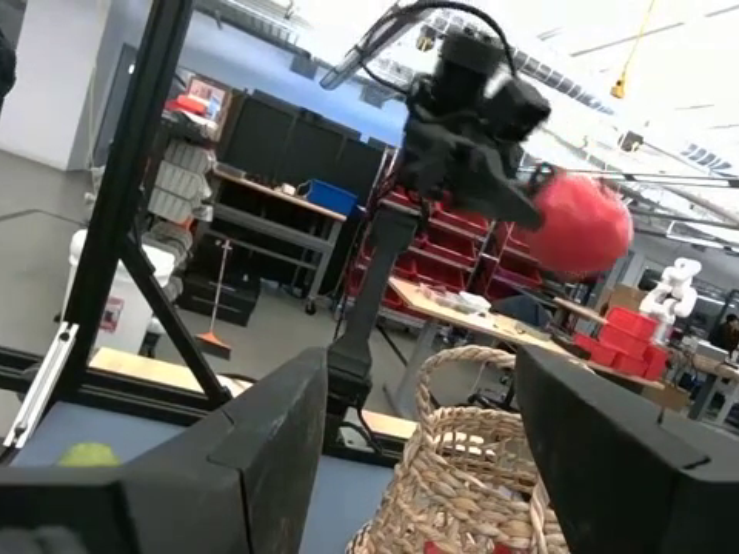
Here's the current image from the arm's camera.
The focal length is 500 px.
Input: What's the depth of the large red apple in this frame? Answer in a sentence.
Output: The distance from the camera to the large red apple comes out to 38.0 cm.
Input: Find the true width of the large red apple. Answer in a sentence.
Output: A grasp on the large red apple requires a jaw opening of about 8.1 cm.
